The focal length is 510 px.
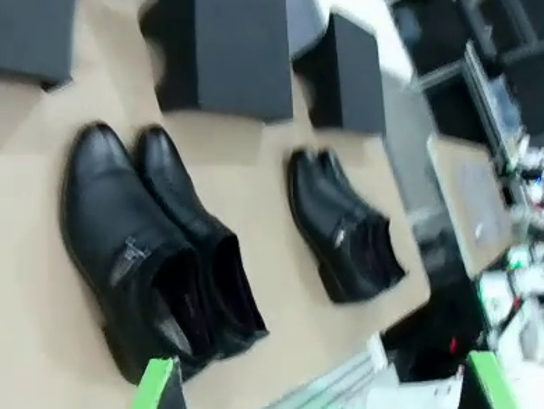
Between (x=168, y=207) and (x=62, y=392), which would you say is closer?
(x=62, y=392)

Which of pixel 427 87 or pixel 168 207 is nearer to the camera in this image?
pixel 168 207

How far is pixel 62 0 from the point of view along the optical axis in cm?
43.5

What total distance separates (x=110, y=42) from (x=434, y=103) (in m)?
4.65

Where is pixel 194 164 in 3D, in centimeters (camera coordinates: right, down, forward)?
(-9.9, -5.2, 64.1)

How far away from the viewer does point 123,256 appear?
42.7 cm

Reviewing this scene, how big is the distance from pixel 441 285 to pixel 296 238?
141.8cm

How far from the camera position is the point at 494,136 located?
4.22m

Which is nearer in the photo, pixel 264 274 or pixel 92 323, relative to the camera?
pixel 92 323

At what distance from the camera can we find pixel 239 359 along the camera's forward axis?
0.59m

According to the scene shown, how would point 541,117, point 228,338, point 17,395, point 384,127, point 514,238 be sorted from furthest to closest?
point 541,117 → point 514,238 → point 384,127 → point 228,338 → point 17,395

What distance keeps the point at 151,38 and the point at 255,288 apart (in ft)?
1.18

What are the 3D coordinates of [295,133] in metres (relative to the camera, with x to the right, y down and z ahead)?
(0.039, -0.123, 0.867)

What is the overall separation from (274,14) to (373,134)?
0.37 meters

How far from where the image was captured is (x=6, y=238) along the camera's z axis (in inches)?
16.07

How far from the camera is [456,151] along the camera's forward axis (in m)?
2.19

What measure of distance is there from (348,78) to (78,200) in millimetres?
612

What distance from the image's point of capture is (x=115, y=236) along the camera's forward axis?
436mm

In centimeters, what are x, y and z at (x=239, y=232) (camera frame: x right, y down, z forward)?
(-4.4, 3.6, 66.7)

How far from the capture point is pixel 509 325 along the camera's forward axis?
6.643ft

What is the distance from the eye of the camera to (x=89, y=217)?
44.5cm

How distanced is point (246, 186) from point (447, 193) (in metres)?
1.36

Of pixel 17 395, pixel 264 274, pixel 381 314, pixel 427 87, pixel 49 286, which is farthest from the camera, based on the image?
pixel 427 87
